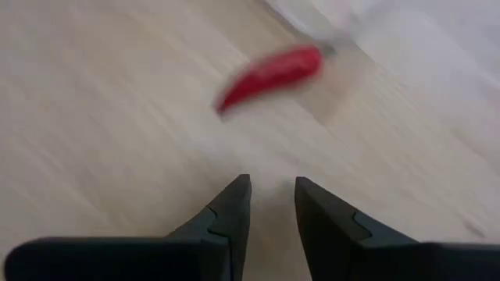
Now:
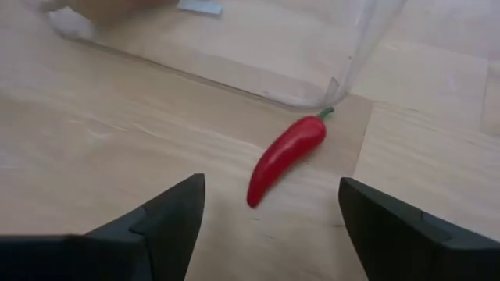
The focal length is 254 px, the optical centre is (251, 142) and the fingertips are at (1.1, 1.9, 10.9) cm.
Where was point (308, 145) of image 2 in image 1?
[299, 75]
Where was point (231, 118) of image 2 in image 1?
[228, 16]
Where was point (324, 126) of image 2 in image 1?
[319, 63]
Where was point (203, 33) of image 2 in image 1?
out of view
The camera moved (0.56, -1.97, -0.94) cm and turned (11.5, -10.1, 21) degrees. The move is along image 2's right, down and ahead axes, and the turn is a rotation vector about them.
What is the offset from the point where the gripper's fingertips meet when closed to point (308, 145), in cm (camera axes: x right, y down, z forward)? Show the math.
Same point in image 1: (299, 75)
Lens distortion: small
Corrected for the turn = (299, 75) rotated by (-11.5, 10.1, -21) degrees = (325, 104)
Disparity in y = 104 − 145 = -41 px
Pixels from centre = 104 − 142 = -38 px
Depth = (focal length × move down − pixels from centre × move ahead) ÷ disparity = (254 × (-1.97) − (-38) × (-0.94)) ÷ (-41) = (-500.38 − 35.72) ÷ (-41) = -536.1 ÷ (-41) = 13.1 cm
Right of the camera = (x − centre x) × depth ÷ focal length = (308 − 251) × 13.1 ÷ 254 = 2.9 cm
Down from the camera = (y − centre y) × depth ÷ focal length = (145 − 142) × 13.1 ÷ 254 = 0.2 cm
Offset = (right, down, depth) − fingertips = (2.9, 0.2, 13.1) − (1.1, 1.9, 10.9) = (1.8, -1.7, 2.2) cm
If I closed now, would that point be between the fingertips? no
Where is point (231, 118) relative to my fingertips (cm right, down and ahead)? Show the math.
Same point in image 1: (228, 16)
Lens distortion: small
Corrected for the turn = (228, 16) rotated by (-11.5, 10.1, -21) degrees = (241, 82)
Disparity in y = 82 − 118 = -36 px
Pixels from centre = 82 − 142 = -60 px
Depth = (focal length × move down − pixels from centre × move ahead) ÷ disparity = (254 × (-1.97) − (-60) × (-0.94)) ÷ (-36) = (-500.38 − 56.4) ÷ (-36) = -556.78 ÷ (-36) = 15.5 cm
Right of the camera = (x − centre x) × depth ÷ focal length = (231 − 251) × 15.5 ÷ 254 = -1.2 cm
Down from the camera = (y − centre y) × depth ÷ focal length = (118 − 142) × 15.5 ÷ 254 = -1.5 cm
Offset = (right, down, depth) − fingertips = (-1.2, -1.5, 15.5) − (1.1, 1.9, 10.9) = (-2.3, -3.4, 4.6) cm
If I closed now, would that point be between the fingertips? no
